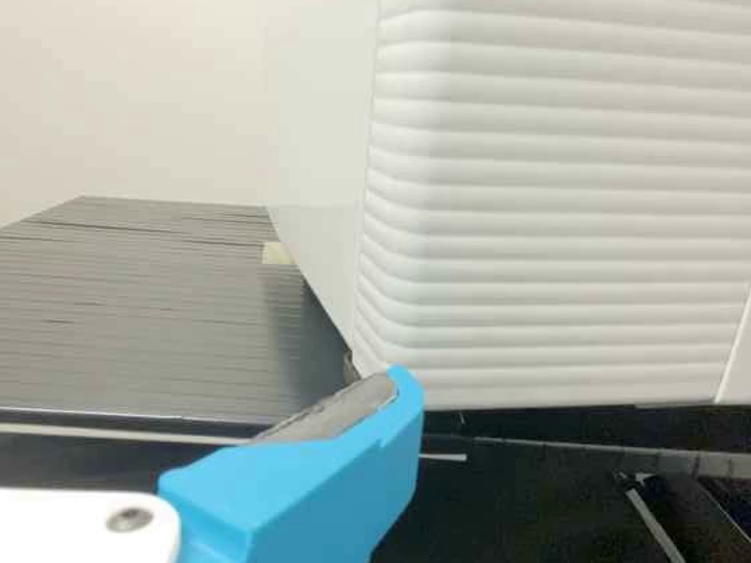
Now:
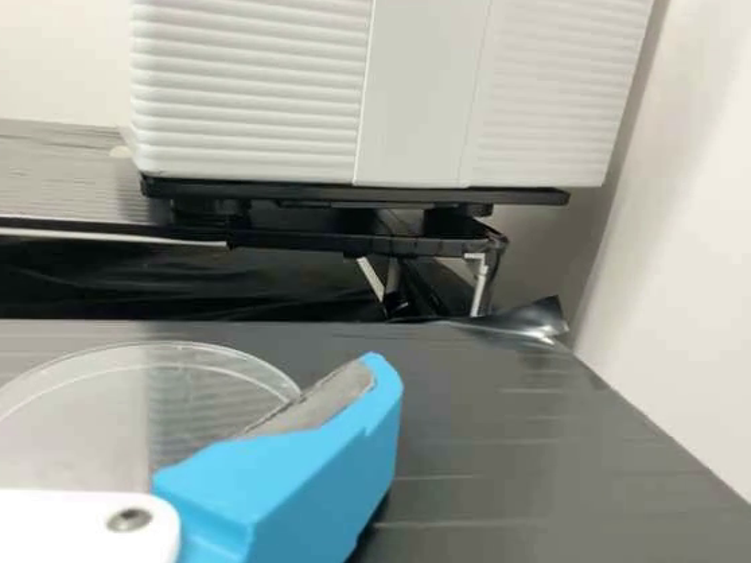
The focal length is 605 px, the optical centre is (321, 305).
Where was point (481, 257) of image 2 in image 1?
out of view
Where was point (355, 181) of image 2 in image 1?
[720, 400]
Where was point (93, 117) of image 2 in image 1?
[225, 191]
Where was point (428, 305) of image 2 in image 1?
[703, 485]
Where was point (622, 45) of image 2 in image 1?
out of view
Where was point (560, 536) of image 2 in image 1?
out of view
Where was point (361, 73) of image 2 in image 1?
out of view
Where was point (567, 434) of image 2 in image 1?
out of view
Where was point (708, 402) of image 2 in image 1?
out of view
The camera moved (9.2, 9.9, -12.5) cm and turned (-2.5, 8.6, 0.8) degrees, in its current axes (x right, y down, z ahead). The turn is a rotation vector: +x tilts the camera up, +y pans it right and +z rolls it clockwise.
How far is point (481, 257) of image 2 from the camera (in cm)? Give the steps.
Same point in image 1: out of view, so can't triangulate
Estimated depth ≈ 43.5 cm
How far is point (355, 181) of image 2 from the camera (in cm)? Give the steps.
Same point in image 1: (720, 400)
Lens distortion: small
With the camera's turn undone = (720, 400) rotated by (2.5, -8.6, -0.8) degrees = (600, 362)
Parallax in x = 600 − 355 = 245 px
Pixels from centre = 600 − 321 = 279 px
Depth = (focal length × move right − pixels from centre × move ahead) / parallax = (605 × 9.2 − 279 × (-12.5)) / 245 = (5566 − (-3487.5)) / 245 = 9053.5 / 245 = 37.0 cm
